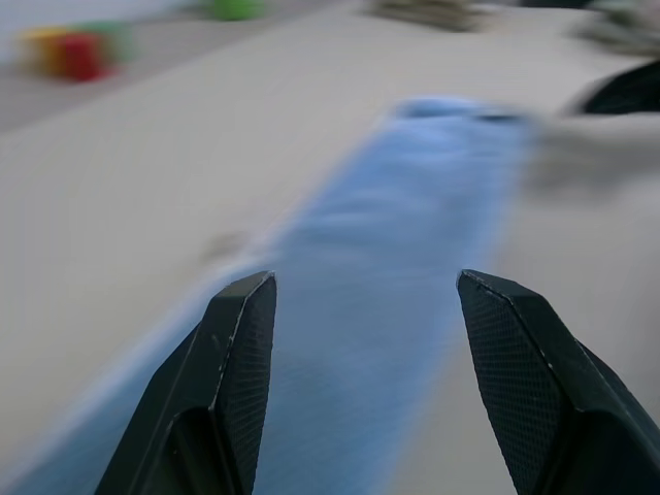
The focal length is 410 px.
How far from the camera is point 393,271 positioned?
20.7cm

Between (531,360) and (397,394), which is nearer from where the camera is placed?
(531,360)

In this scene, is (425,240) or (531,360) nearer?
(531,360)

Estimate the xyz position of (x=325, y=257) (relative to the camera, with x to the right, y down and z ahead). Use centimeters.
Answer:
(-0.2, 0.5, 21.7)

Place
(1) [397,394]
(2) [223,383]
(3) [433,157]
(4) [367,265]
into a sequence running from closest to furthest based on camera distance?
1. (2) [223,383]
2. (1) [397,394]
3. (4) [367,265]
4. (3) [433,157]

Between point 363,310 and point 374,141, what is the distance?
175mm

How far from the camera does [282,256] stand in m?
0.222

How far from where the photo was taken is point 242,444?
6.7cm

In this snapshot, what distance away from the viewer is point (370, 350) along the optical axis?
0.168 m

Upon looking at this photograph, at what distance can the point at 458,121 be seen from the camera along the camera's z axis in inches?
13.05

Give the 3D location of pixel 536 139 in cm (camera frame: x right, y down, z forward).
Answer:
(16.3, -8.6, 31.9)

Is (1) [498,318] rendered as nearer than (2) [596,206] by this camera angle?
Yes

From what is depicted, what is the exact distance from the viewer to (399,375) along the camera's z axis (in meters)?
0.160

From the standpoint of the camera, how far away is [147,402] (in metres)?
0.062

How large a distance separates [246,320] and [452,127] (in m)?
0.293

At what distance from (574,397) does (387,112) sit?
13.04 inches

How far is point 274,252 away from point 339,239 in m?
0.037

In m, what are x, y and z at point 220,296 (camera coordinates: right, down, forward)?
(-0.021, 0.009, 0.079)

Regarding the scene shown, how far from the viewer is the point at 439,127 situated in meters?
0.323

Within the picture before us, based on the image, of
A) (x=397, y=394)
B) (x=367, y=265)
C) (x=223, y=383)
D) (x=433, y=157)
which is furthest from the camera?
(x=433, y=157)

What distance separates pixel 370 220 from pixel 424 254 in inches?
1.56

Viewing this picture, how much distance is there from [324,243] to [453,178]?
10.7 centimetres

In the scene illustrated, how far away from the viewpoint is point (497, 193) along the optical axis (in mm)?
270
